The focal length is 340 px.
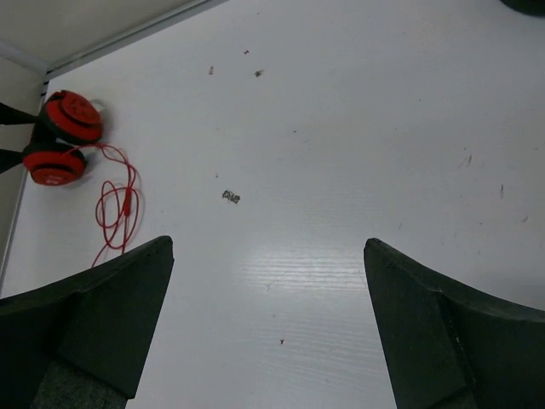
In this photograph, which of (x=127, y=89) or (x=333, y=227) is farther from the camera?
(x=127, y=89)

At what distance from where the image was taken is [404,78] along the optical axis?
1.118ft

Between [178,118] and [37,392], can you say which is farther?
[178,118]

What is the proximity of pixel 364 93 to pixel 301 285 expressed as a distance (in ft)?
0.708

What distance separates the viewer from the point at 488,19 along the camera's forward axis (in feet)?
1.030

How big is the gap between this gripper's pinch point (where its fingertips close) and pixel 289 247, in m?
0.217

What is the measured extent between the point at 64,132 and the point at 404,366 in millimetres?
599

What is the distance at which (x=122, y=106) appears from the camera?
58.2 cm

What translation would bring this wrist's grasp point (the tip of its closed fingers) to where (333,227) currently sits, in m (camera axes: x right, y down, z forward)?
(0.061, 0.006, 0.195)

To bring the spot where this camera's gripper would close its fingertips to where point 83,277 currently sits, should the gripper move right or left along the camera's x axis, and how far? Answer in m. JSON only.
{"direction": "left", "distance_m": 0.051}

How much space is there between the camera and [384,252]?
0.403 ft

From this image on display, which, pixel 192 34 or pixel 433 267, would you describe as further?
pixel 192 34

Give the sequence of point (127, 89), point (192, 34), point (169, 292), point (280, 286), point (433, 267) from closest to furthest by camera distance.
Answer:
point (433, 267)
point (280, 286)
point (169, 292)
point (192, 34)
point (127, 89)

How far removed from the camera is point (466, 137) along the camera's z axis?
0.301m

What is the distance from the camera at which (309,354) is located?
327 millimetres

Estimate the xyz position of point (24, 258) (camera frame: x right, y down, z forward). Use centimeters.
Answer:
(-48.8, 10.8, 63.1)

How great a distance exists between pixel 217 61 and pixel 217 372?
413mm

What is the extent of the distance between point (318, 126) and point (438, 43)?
0.145 m

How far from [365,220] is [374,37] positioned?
205 mm

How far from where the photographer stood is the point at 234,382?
35.9 cm

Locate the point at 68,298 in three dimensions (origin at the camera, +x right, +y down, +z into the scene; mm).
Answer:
(-51, 23, 79)

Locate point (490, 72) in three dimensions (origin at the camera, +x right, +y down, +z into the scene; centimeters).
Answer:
(19.2, -11.8, 30.3)

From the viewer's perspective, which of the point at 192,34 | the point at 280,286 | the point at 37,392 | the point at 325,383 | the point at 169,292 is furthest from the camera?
the point at 192,34

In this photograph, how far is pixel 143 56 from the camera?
58.6 cm

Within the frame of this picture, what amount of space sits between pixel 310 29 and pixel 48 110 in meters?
0.427

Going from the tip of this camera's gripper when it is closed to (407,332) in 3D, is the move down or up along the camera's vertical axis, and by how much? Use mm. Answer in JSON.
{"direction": "down", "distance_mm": 20}

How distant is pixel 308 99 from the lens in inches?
15.48
